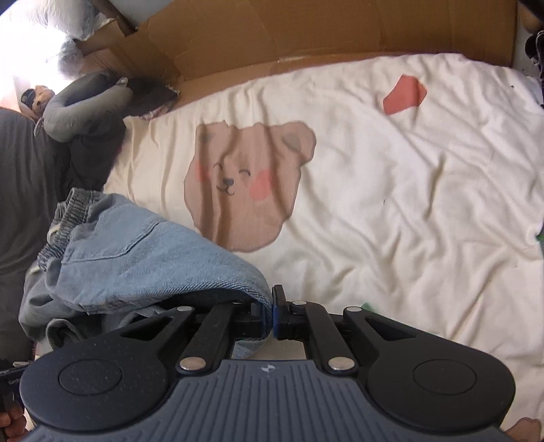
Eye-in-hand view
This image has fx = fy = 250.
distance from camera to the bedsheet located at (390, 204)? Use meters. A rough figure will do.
0.21 meters
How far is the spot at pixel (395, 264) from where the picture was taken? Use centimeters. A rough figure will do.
19 centimeters
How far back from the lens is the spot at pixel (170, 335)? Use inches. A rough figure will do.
3 inches
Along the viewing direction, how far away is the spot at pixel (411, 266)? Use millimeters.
182 millimeters
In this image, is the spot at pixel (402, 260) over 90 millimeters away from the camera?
yes
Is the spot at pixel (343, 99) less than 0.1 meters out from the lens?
no
